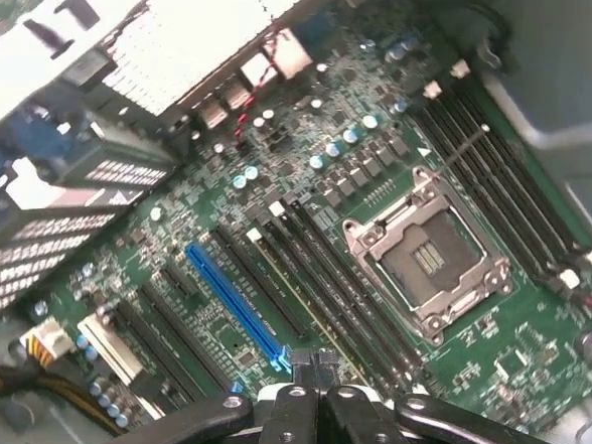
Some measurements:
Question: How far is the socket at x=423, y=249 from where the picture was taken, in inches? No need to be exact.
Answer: About 10 in

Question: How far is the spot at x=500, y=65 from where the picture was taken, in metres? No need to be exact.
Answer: About 0.24 m

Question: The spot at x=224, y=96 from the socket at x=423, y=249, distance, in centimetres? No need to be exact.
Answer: About 16 cm

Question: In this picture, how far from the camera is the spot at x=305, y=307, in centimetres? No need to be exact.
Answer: About 26 cm

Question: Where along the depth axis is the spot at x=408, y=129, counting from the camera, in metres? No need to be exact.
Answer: About 0.25 m

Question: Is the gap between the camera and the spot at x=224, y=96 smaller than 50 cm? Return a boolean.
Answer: True

